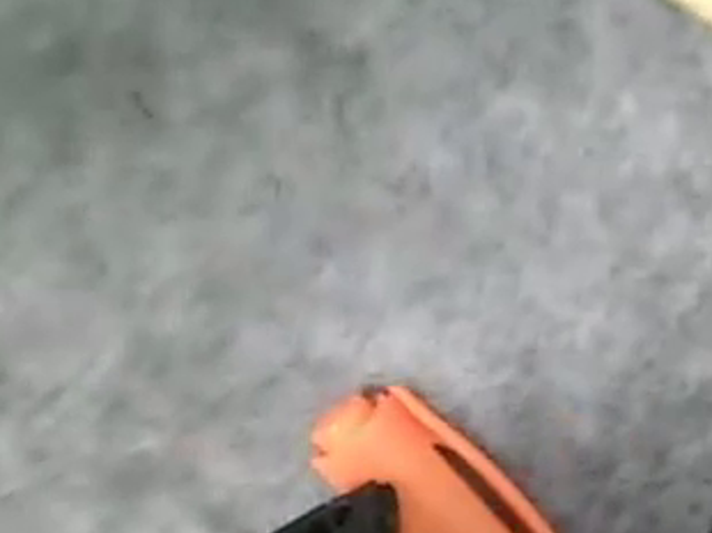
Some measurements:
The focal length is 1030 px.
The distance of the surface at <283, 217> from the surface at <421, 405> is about three centimetres.
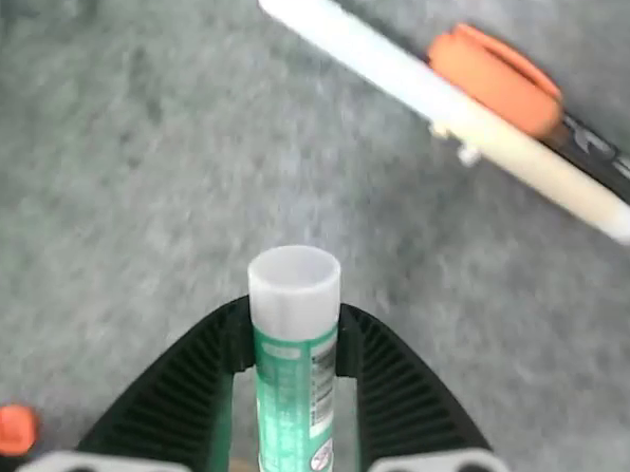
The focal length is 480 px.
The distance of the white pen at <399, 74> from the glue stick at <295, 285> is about seven centimetres.
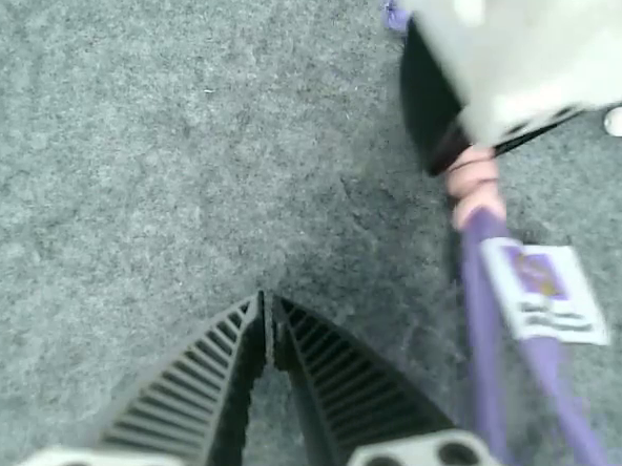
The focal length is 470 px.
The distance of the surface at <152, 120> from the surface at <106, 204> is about three centimetres.
